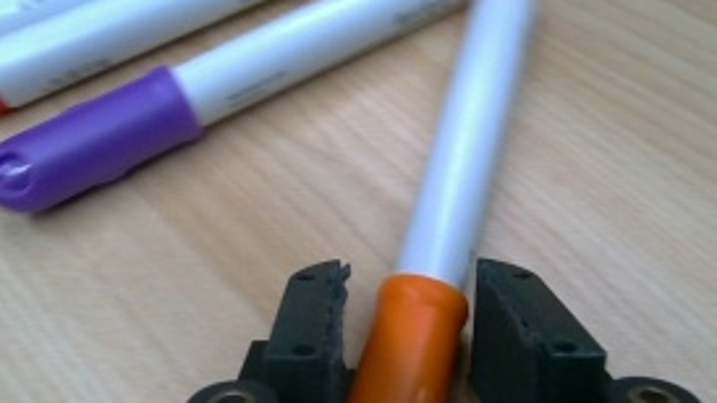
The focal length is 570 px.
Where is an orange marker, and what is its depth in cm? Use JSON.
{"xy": [412, 351], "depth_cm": 8.6}
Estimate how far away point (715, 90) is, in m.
0.137
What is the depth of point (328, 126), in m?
0.138
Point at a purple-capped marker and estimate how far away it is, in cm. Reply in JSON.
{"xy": [79, 150], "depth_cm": 12.3}
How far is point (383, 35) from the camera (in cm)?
14.1
